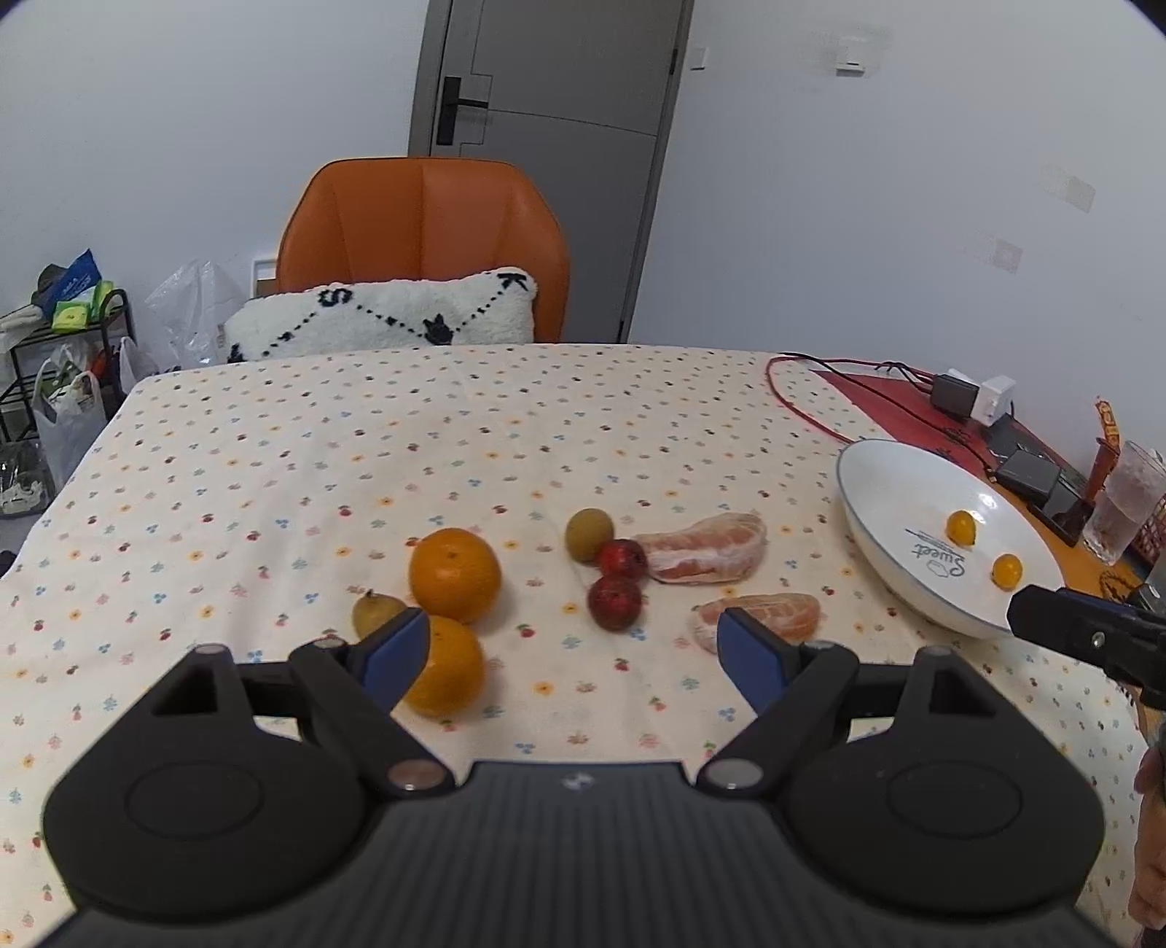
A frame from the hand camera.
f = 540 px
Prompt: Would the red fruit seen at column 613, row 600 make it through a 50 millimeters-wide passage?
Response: Yes

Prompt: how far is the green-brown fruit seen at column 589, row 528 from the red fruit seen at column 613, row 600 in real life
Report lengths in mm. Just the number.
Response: 47

